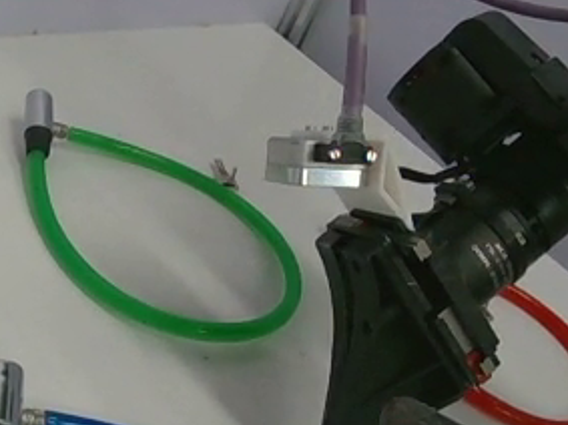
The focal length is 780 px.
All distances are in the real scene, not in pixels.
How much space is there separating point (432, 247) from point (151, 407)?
0.588 feet

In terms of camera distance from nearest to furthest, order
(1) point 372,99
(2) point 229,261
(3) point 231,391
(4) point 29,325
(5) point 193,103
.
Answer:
(4) point 29,325 < (3) point 231,391 < (2) point 229,261 < (5) point 193,103 < (1) point 372,99

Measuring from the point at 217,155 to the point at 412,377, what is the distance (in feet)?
1.10

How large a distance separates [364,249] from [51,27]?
0.46 metres

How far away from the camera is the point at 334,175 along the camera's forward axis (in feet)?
1.23

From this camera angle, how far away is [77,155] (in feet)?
1.98

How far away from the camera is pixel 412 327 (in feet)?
1.31

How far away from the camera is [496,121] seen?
0.42 meters

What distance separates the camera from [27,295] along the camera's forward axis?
1.524 feet

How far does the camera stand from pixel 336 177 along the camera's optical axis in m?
0.38

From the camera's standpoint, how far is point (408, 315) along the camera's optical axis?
398 millimetres

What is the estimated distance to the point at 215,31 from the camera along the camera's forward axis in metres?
0.89

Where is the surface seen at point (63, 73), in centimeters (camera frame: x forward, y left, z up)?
(68.8, 19.5, 12.3)

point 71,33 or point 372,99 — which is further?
point 372,99

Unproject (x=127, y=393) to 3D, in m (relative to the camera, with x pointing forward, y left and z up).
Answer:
(0.438, 0.090, -0.105)

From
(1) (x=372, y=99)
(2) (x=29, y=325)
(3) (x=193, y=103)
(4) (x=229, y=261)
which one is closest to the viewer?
(2) (x=29, y=325)

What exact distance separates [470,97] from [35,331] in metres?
0.27

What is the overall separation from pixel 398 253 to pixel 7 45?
0.45m

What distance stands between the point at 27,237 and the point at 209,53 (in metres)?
0.39

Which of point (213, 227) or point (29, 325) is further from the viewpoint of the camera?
point (213, 227)

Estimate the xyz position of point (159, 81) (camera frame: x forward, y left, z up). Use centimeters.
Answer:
(75.0, 11.9, 12.3)

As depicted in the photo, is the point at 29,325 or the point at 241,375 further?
the point at 241,375

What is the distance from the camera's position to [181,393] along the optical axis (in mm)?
456
